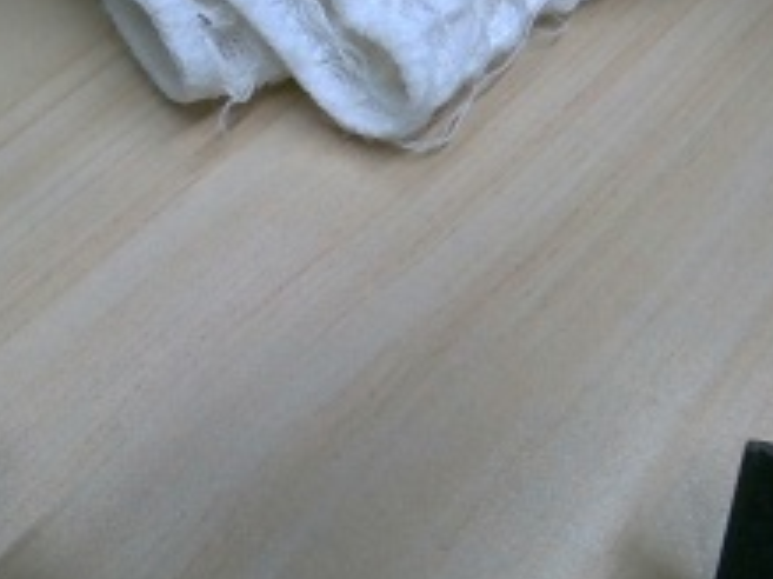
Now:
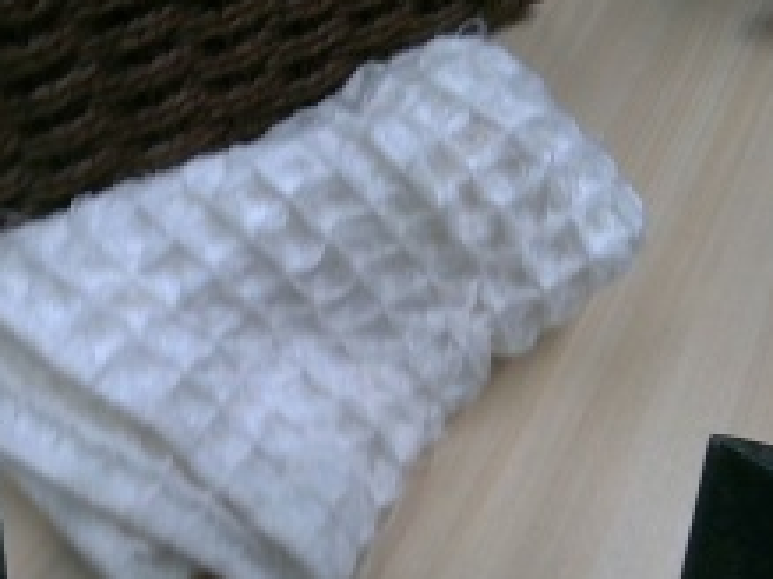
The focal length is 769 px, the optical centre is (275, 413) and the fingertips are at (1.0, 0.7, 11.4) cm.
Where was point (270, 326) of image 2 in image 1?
out of view
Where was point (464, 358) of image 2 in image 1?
out of view
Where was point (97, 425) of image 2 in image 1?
out of view
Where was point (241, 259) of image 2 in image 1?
out of view
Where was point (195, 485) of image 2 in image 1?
out of view
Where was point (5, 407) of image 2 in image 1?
out of view
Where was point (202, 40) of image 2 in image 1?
out of view
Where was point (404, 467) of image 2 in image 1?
[531, 14]
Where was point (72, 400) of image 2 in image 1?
out of view
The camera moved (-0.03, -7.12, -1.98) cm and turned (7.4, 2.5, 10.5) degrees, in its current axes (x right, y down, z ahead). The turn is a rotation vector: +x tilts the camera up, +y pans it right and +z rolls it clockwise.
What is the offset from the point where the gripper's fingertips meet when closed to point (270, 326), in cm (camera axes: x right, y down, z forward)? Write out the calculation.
Same point in image 1: out of view, so can't triangulate
Depth ≈ 16.0 cm
Right of the camera = (x − centre x) × depth ÷ focal length = (270 − 275) × 16.0 ÷ 769 = -0.1 cm
Down from the camera = (y − centre y) × depth ÷ focal length = (326 − 413) × 16.0 ÷ 769 = -1.8 cm
From the fingertips = (right, down, depth) − fingertips = (-0.1, -1.8, 16.0) − (1.0, 0.7, 11.4) = (-1.1, -2.5, 4.6) cm
Would the fingertips close on that exact spot? no
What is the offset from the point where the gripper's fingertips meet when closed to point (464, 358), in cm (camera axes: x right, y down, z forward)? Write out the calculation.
Same point in image 1: out of view, so can't triangulate
Depth ≈ 17.0 cm
Right of the camera = (x − centre x) × depth ÷ focal length = (464 − 275) × 17.0 ÷ 769 = 4.2 cm
Down from the camera = (y − centre y) × depth ÷ focal length = (358 − 413) × 17.0 ÷ 769 = -1.2 cm
From the fingertips = (right, down, depth) − fingertips = (4.2, -1.2, 17.0) − (1.0, 0.7, 11.4) = (3.2, -1.9, 5.6) cm
Would the fingertips close on that exact spot? no
